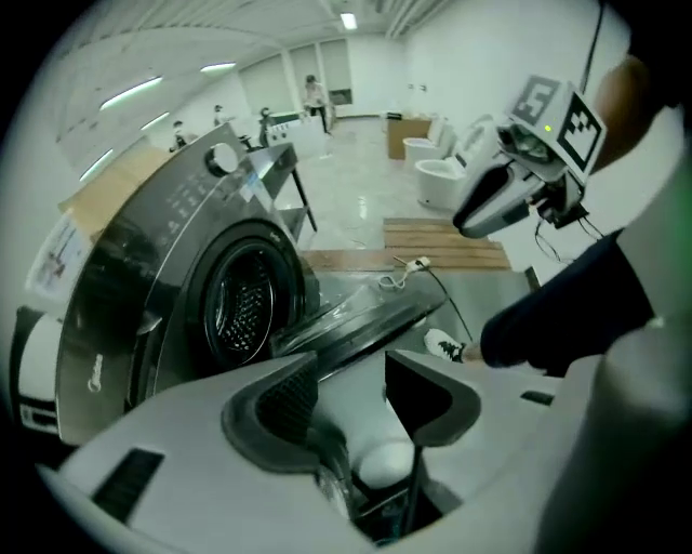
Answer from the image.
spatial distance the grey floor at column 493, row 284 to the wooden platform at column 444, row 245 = 46 centimetres
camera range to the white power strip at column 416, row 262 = 98 centimetres
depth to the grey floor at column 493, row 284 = 84 centimetres
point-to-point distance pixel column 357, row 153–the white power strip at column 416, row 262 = 258 centimetres
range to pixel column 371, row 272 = 98 centimetres
